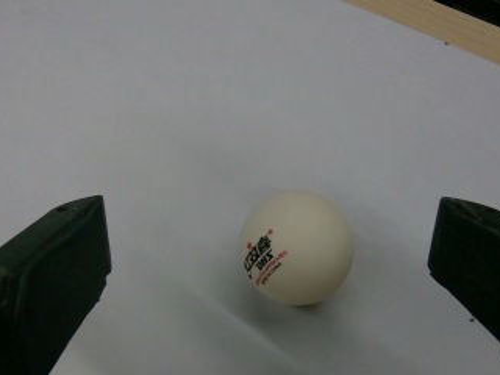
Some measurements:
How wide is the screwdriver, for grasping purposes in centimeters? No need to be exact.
I'd need a view that shows the screwdriver, and this one doesn't.
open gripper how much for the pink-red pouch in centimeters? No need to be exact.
I don't see a pink-red pouch.
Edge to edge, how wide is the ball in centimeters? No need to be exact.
3cm, roughly.
